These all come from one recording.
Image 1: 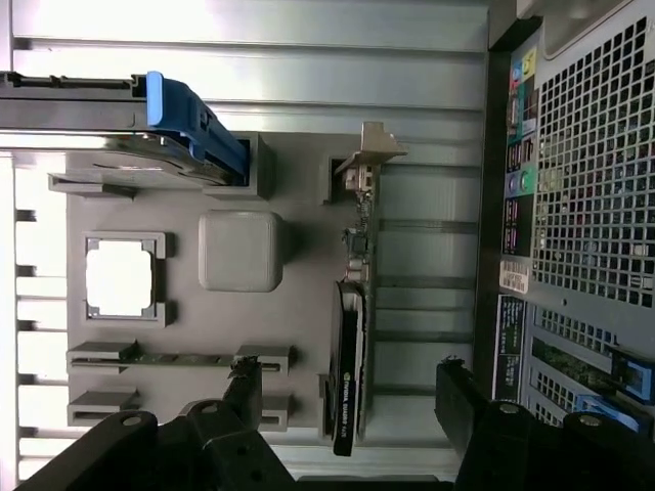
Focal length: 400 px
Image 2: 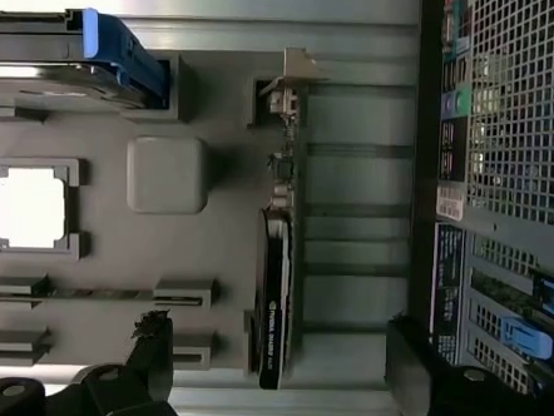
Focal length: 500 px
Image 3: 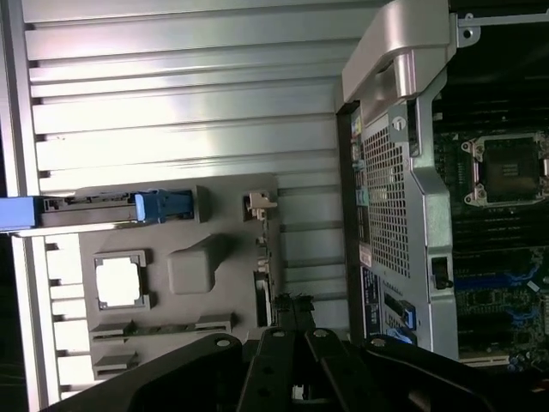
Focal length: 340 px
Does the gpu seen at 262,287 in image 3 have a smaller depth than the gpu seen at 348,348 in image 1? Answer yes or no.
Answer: no
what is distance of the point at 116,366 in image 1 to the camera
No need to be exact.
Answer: about 256 mm
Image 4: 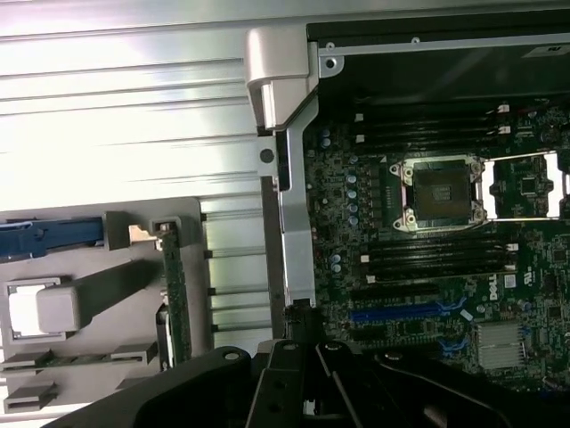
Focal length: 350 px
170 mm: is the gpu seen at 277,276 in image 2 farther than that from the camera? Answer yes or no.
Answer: yes
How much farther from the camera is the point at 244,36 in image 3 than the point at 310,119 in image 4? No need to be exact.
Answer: 146 mm
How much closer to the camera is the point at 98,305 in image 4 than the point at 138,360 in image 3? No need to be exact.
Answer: 112 mm
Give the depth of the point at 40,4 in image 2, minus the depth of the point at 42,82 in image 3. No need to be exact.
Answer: -60 mm
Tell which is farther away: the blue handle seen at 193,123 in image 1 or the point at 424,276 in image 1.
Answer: the point at 424,276 in image 1
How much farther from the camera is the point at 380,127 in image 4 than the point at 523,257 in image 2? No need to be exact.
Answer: 125 mm
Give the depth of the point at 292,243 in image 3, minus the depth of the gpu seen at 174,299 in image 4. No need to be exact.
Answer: 72 mm
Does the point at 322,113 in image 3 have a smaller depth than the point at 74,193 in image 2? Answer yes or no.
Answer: no
